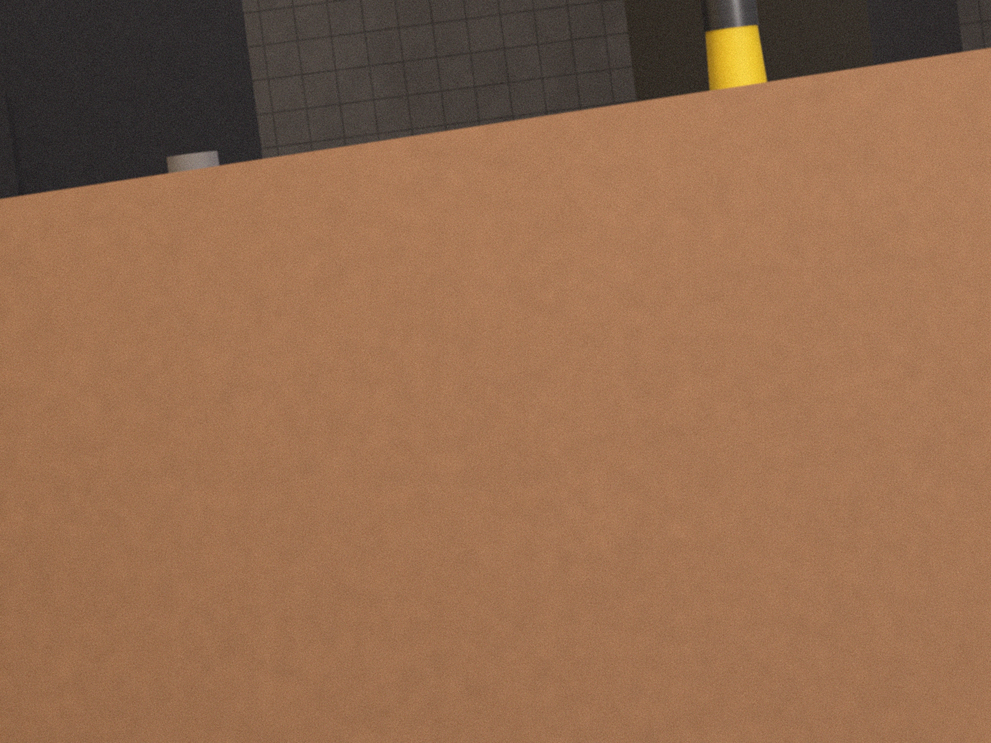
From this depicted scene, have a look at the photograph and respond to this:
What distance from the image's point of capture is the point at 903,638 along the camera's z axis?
1.015 meters

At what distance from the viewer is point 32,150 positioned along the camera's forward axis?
77.77 inches

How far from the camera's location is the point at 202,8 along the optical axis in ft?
6.948

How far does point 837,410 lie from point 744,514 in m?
0.062

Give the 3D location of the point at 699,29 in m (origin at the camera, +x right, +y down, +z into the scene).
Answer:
(0.239, -0.402, 3.305)

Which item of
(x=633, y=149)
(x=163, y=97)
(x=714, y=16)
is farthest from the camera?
(x=163, y=97)

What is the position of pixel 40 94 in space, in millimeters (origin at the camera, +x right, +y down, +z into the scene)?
(-321, -195, 1984)

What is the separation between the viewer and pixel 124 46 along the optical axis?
2.051 metres

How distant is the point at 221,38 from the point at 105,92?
133 millimetres

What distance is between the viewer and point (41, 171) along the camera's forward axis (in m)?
1.981

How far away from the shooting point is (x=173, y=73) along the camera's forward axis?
6.853ft

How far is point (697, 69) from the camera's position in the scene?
10.876 ft

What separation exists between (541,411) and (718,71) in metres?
0.453

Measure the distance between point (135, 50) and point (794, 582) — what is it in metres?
1.126

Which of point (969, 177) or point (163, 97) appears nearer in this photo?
point (969, 177)

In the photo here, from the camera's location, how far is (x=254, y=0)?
434.3 centimetres

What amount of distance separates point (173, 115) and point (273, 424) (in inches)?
35.27

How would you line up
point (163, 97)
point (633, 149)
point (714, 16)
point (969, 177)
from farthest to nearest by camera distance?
point (163, 97) → point (714, 16) → point (633, 149) → point (969, 177)

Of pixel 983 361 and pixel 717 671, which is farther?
pixel 717 671

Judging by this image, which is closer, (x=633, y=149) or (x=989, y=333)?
(x=989, y=333)

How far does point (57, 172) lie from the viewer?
199.2 centimetres

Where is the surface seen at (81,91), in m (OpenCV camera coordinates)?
(-0.297, -0.201, 2.015)

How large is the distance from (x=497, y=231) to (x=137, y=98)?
38.66 inches
